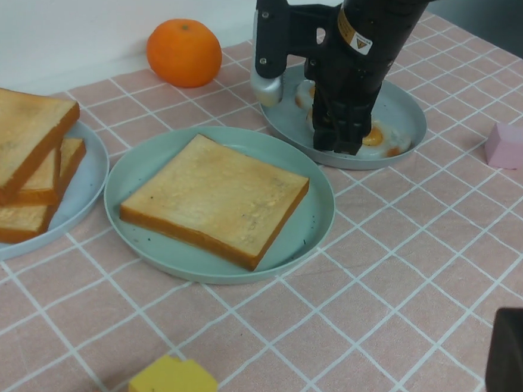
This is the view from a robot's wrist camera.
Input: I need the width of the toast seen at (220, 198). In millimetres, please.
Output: I'd say 115 mm.
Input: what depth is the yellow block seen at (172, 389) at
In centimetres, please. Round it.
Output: I'd say 30 cm.
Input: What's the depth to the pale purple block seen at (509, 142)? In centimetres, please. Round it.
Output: Roughly 57 cm.
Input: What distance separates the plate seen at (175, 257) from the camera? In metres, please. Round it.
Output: 0.41 m.
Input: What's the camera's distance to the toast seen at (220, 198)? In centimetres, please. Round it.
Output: It's roughly 44 cm from the lens.
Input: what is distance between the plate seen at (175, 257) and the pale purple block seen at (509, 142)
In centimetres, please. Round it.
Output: That's roughly 36 cm.
